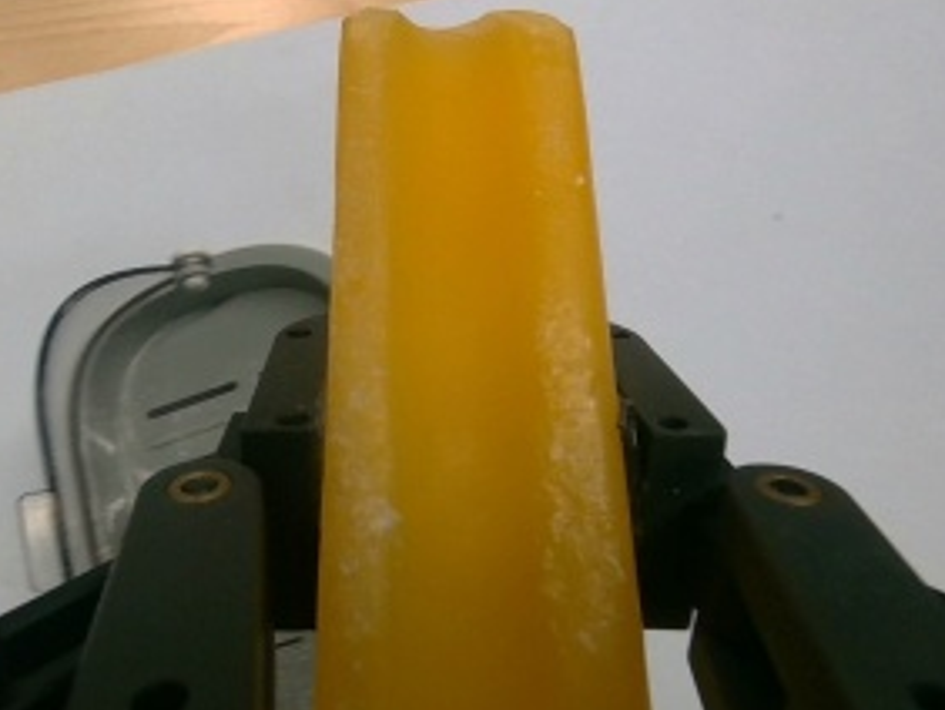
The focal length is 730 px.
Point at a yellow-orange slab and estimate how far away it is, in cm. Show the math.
Location: (474, 326)
Endpoints: (326, 403), (618, 403)
Size in pixels = 618 − 326 = 292 px
Actual size ≈ 3.2 cm
Distance = focal length × actual size ÷ size in pixels = 730 × 3.2 ÷ 292 = 8.0 cm
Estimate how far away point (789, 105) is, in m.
0.289
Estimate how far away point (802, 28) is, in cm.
30.3
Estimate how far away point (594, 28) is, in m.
0.286
